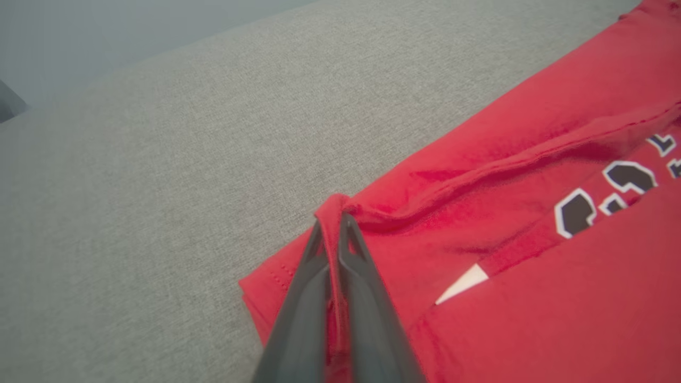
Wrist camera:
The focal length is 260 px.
For the surface at (216, 125) and the surface at (608, 141), which is farther from the camera?
(a) the surface at (608, 141) (b) the surface at (216, 125)
(b)
How far does the camera sit from the surface at (296, 93)?
(a) 0.19m (b) 0.31m (c) 0.50m
(a)
I'm trying to tell which is farther from the camera, the surface at (539, 313) or the surface at (96, 159).
(a) the surface at (539, 313) (b) the surface at (96, 159)
(b)
Work out how far the surface at (216, 125) is from the surface at (96, 159).
(a) 0.05m (b) 0.09m
(b)
